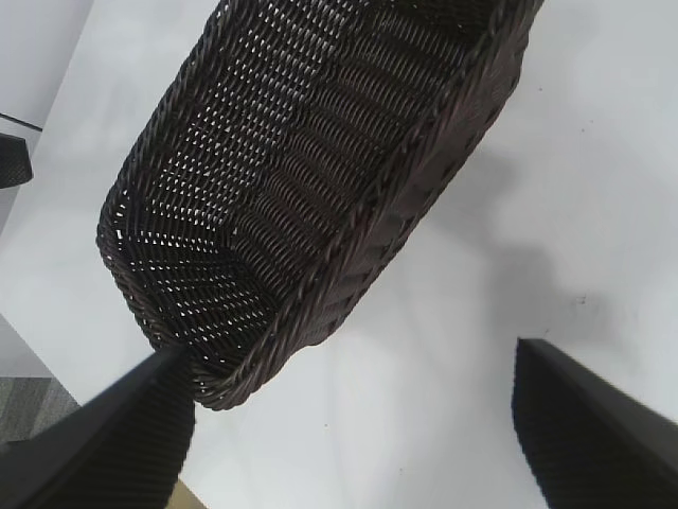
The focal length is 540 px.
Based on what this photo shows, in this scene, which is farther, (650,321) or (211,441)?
(211,441)

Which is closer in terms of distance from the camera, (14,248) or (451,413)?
(451,413)

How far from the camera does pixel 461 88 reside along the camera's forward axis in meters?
0.241

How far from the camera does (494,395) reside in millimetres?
302

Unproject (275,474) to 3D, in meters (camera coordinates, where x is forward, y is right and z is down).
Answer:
(0.367, -0.045, 0.155)

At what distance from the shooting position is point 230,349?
1.140 ft

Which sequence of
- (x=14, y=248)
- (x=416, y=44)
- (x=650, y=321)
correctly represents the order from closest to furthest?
1. (x=650, y=321)
2. (x=416, y=44)
3. (x=14, y=248)

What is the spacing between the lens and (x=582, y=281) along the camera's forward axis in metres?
0.294

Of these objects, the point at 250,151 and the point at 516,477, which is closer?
the point at 516,477

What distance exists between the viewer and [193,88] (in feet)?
1.218

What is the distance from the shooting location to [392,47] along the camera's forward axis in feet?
1.314

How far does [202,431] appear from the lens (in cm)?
41.2

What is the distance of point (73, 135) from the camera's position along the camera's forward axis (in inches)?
24.98

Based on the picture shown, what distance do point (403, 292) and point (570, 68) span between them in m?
0.170

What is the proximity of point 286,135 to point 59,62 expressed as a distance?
442 millimetres

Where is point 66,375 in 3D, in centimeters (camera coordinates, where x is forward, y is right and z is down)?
(52.7, -26.6, 12.8)

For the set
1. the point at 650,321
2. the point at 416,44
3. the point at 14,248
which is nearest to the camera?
the point at 650,321

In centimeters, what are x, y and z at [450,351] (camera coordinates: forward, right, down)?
(32.2, 6.4, 6.4)

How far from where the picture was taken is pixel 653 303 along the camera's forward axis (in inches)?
10.76

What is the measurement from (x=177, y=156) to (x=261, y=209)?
72 mm

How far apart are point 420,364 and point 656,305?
130mm

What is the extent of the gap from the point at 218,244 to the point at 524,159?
0.781ft

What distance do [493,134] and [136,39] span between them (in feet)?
1.478
